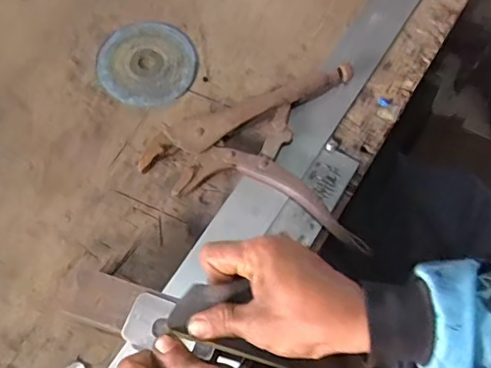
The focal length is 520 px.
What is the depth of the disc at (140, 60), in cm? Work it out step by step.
Edges: (95, 65), (199, 65)
Physical size across the view ~ 10.2 cm
Size in the image = 199 - 95 = 104 px
Distance = focal length * physical size / size in the image = 520 * 10.2 / 104 = 51.0 cm
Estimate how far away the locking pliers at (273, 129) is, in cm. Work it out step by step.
Edges: (137, 164), (367, 253)
Physical size across the view ~ 22.2 cm
Size in the image = sqrt((367 - 137)**2 + (253 - 164)**2) = 247 px
Distance = focal length * physical size / size in the image = 520 * 22.2 / 247 = 46.7 cm
